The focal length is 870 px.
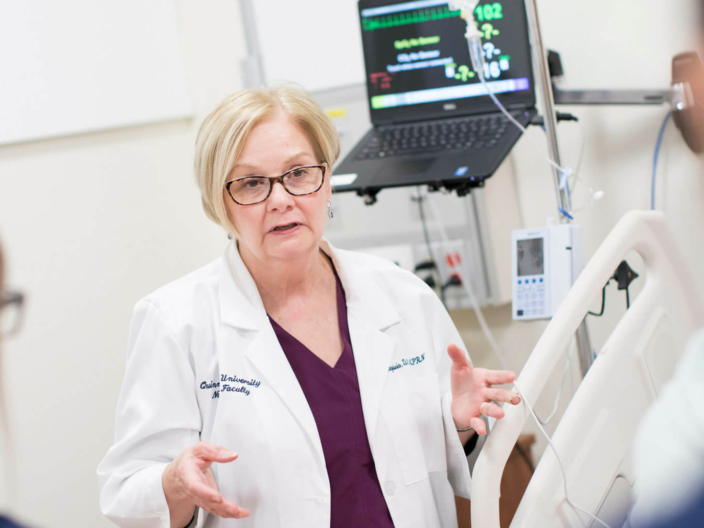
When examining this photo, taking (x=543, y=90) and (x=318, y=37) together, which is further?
(x=318, y=37)

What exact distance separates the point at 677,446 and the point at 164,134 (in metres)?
2.67

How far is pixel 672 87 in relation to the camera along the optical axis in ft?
7.58

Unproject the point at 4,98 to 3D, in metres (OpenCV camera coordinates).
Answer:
(-0.94, -0.45, 2.33)

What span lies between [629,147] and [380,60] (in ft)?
2.46

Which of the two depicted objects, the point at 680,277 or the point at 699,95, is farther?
the point at 680,277

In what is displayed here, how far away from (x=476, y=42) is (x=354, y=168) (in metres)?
0.48

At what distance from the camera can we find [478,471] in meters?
1.42

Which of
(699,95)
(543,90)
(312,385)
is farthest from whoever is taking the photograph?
(543,90)

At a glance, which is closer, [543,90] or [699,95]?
[699,95]

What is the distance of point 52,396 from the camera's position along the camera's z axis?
2.37 meters

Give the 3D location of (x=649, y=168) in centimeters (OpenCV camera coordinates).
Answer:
(83, -27, 248)

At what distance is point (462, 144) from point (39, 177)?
117 cm

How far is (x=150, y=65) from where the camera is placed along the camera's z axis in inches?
113

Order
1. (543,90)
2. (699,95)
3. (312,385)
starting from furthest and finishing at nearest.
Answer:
(543,90), (312,385), (699,95)

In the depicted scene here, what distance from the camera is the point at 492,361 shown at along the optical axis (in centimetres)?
288

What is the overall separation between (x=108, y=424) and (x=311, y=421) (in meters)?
1.21

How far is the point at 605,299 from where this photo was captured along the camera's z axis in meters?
2.47

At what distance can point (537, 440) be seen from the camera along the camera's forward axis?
2.72 metres

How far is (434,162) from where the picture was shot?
2288 mm

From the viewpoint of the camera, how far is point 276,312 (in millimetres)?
1716

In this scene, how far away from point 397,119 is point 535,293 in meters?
0.77

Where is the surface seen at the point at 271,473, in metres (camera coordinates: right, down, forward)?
(-0.14, 0.37, 1.51)
